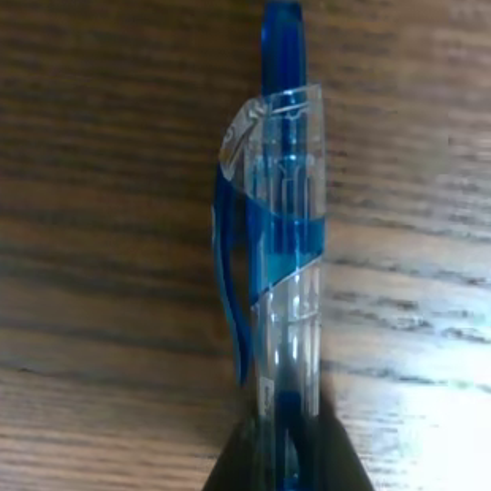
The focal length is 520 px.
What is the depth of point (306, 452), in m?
0.087
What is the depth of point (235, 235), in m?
0.083
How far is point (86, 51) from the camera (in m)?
0.074
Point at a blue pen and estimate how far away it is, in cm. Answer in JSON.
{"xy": [270, 176], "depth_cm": 7.5}
